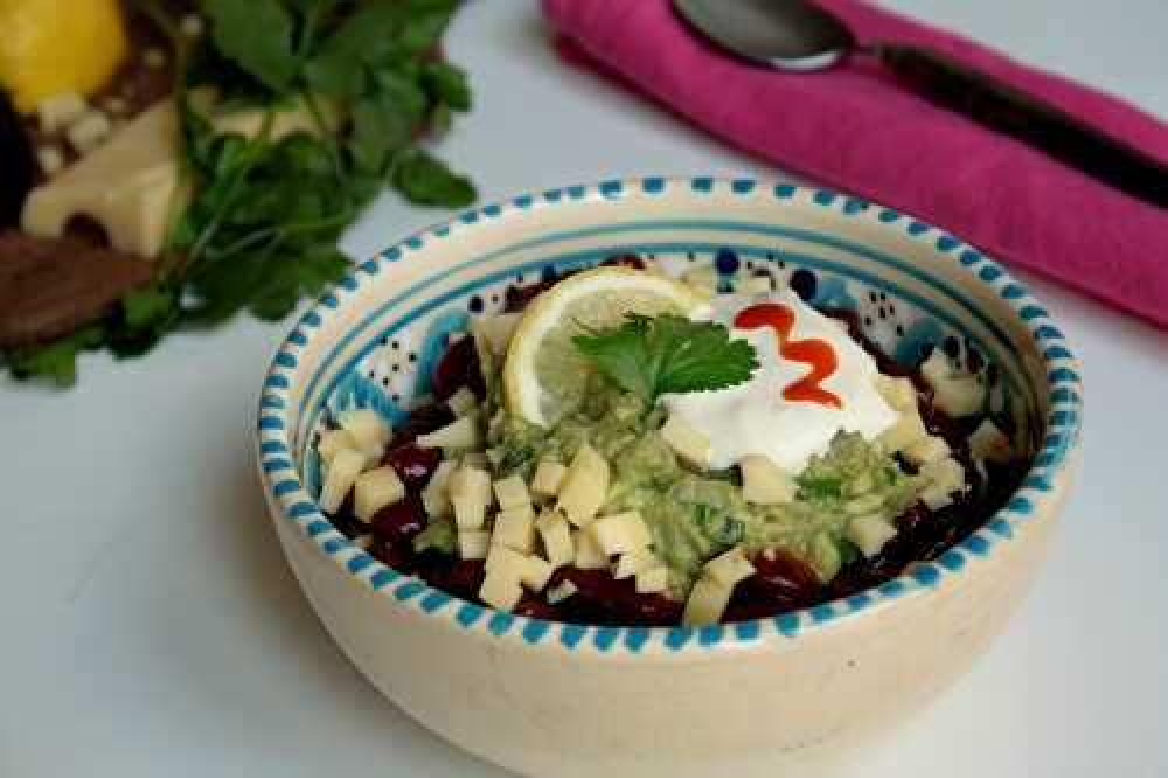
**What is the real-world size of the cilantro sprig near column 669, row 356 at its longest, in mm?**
I make the cilantro sprig near column 669, row 356 about 41 millimetres.

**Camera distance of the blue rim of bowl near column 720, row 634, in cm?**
It's roughly 46.8 centimetres from the lens.

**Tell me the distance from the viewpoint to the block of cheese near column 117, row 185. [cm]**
Somewhere near 74.1 centimetres.

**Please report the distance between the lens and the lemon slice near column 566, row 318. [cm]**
I'd say 55.9 centimetres.

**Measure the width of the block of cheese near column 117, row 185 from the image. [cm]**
That'd be about 5.2 centimetres.

